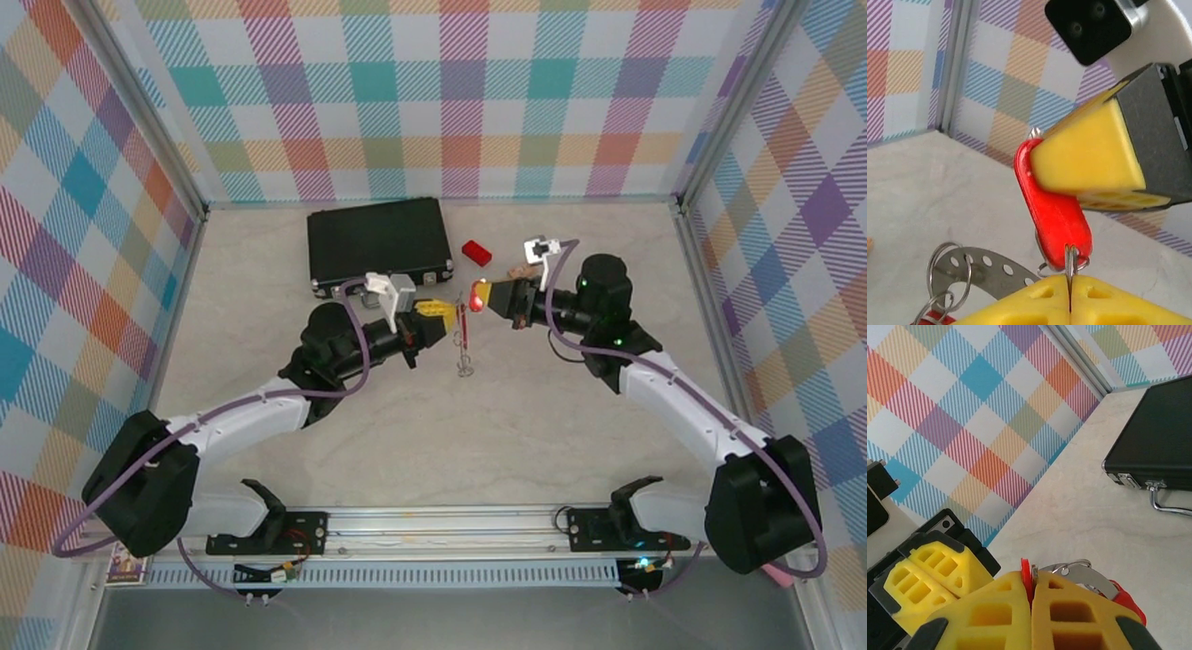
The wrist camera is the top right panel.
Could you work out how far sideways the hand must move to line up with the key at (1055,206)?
Left by 5 millimeters
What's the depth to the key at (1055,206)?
125 millimeters
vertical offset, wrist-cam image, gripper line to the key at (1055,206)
Up by 4 millimeters
